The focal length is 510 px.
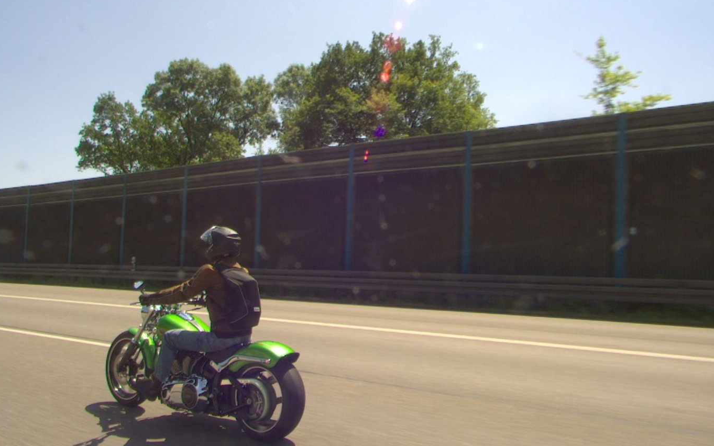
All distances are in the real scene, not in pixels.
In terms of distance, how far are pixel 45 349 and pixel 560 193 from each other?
488 inches

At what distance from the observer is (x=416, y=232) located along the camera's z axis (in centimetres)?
1605

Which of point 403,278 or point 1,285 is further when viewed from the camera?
point 1,285

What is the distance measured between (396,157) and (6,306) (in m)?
11.8

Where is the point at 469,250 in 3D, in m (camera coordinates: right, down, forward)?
(3.29, 0.79, 15.29)

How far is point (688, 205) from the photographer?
41.5ft

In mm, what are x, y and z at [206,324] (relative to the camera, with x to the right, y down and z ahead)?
(-1241, 806, 4174)

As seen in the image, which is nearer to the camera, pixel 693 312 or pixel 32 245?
pixel 693 312

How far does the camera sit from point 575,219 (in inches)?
545

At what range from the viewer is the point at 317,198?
1801 cm

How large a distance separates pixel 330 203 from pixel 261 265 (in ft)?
45.0

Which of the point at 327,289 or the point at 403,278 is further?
the point at 327,289

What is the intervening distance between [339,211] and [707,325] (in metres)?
10.6

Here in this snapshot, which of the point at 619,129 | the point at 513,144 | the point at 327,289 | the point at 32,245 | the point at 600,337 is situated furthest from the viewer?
the point at 32,245

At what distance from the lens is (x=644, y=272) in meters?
13.0

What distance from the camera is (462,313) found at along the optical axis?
41.5ft

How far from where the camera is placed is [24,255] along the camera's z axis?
27096mm

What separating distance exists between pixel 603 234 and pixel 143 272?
16.4 metres

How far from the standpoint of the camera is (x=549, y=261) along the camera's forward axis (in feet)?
46.2

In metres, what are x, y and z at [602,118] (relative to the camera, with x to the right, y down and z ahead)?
(6.44, -2.64, 13.83)

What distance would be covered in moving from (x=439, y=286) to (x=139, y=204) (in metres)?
15.0

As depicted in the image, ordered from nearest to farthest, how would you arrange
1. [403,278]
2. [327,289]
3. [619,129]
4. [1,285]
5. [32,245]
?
[619,129]
[403,278]
[327,289]
[1,285]
[32,245]

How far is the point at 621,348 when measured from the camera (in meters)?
8.14
